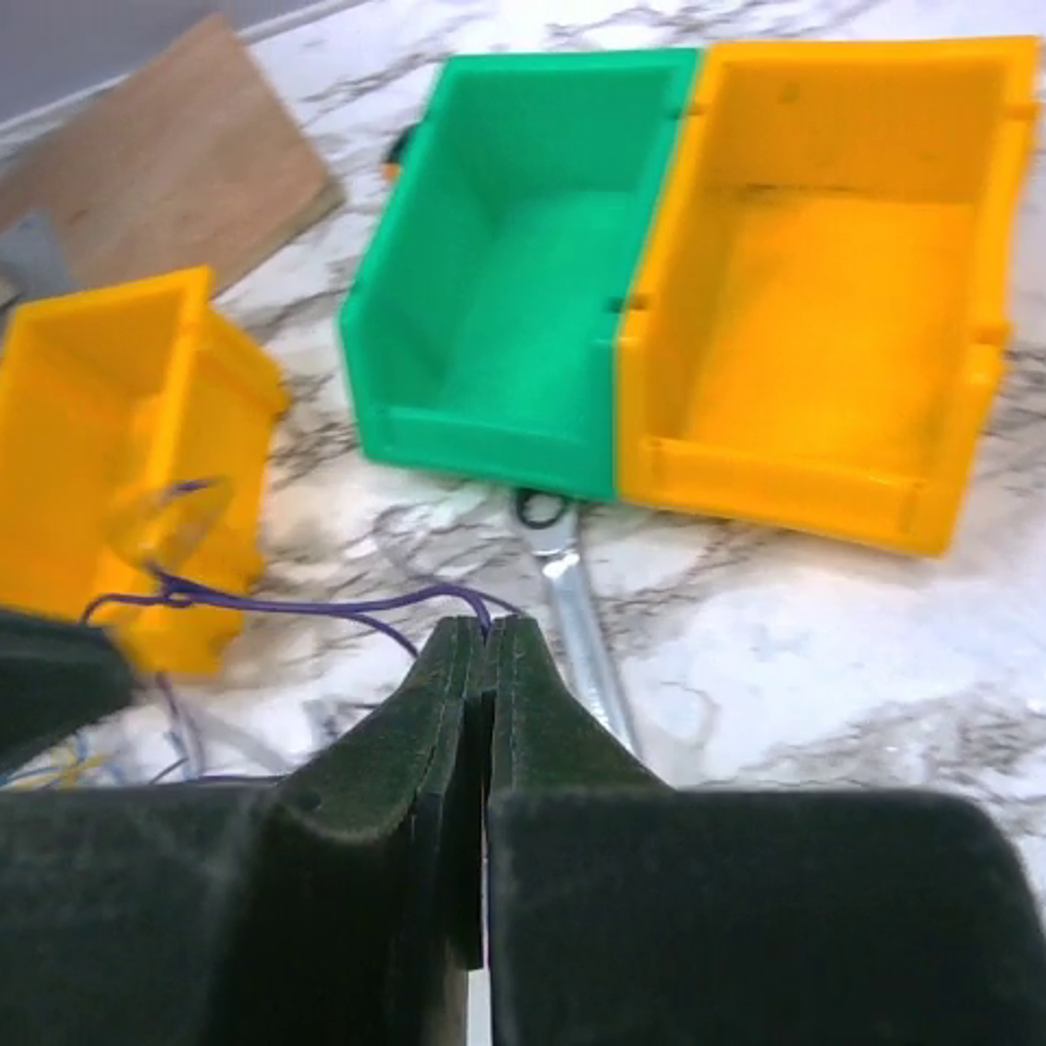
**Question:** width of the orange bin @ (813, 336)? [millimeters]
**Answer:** 118 mm.

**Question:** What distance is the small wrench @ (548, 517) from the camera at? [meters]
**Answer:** 0.371 m.

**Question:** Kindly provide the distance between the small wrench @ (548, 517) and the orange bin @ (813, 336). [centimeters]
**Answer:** 13.7 cm.

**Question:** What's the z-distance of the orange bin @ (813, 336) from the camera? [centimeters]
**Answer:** 36.3 cm.

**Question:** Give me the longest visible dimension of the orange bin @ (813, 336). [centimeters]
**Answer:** 18.1 cm.

